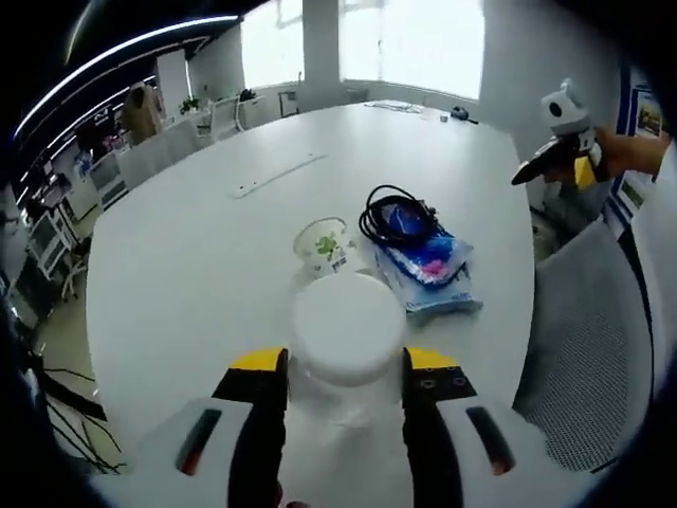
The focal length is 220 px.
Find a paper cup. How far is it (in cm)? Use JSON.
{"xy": [325, 248], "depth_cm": 24.2}
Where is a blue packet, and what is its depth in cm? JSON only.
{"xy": [431, 264], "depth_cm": 27.4}
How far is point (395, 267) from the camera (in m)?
0.284
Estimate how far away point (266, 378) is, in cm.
8.1
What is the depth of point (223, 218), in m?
0.380
